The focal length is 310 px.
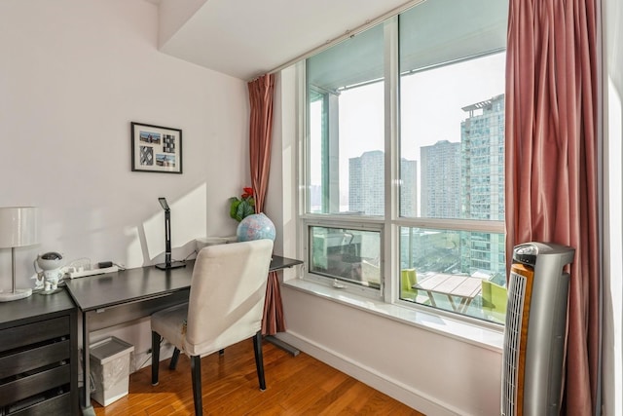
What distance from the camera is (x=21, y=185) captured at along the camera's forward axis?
190 centimetres

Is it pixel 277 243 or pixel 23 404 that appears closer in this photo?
pixel 23 404

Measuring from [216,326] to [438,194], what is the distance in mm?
1567

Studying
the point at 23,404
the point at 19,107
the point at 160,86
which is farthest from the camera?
the point at 160,86

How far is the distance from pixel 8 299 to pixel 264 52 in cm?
225

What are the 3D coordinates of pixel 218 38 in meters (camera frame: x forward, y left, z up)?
(2.24, 0.67, 1.22)

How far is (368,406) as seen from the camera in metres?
1.93

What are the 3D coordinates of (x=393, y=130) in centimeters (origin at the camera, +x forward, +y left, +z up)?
(214, -56, 53)

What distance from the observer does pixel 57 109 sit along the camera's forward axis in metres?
2.02

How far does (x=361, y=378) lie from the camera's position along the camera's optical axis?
2.18 meters

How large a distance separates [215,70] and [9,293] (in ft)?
7.08

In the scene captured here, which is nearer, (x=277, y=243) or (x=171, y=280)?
(x=171, y=280)

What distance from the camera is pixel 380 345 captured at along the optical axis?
6.86 feet

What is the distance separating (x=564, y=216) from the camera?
130cm

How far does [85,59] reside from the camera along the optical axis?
2113 millimetres

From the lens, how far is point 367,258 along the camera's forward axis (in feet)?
7.84

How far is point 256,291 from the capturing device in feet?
6.39

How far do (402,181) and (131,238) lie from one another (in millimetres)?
2027

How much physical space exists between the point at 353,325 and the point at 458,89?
1.70 meters

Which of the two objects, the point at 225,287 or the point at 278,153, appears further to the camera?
the point at 278,153

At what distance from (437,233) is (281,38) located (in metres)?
1.73

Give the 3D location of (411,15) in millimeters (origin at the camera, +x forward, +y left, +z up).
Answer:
(2068, -662, 1279)

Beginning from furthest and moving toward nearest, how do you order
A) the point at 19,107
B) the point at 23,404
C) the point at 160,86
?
1. the point at 160,86
2. the point at 19,107
3. the point at 23,404
